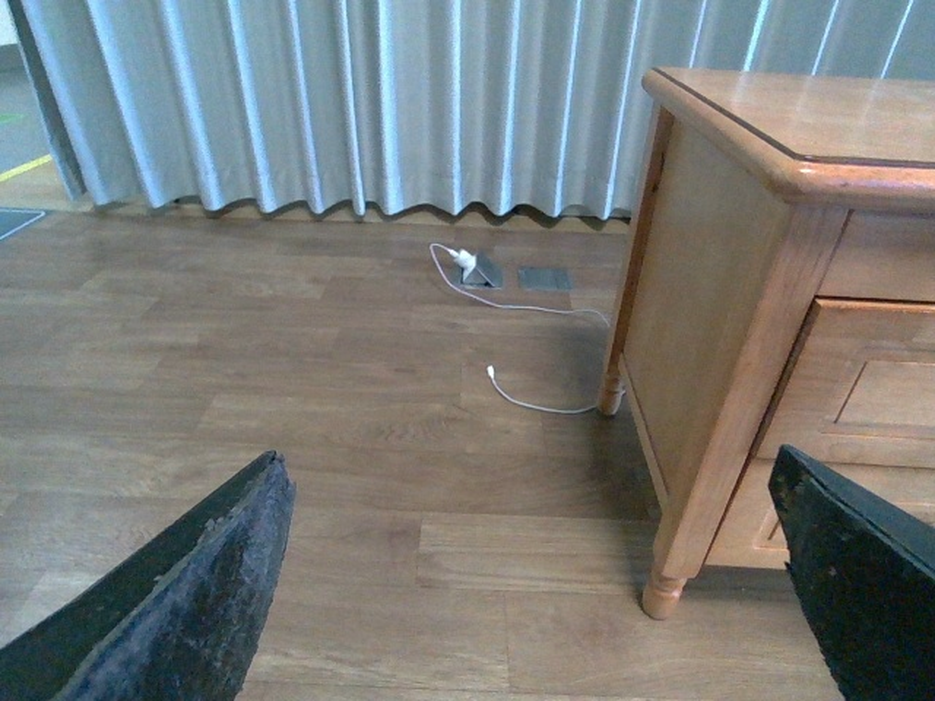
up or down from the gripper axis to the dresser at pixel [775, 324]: down
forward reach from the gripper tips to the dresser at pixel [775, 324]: 29.9 cm
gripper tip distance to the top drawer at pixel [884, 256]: 40.5 cm
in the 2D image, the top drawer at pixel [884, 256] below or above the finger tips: above
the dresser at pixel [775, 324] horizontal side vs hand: right
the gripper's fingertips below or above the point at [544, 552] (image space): above
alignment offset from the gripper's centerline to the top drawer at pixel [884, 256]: 27.2 cm right, 6.5 cm down
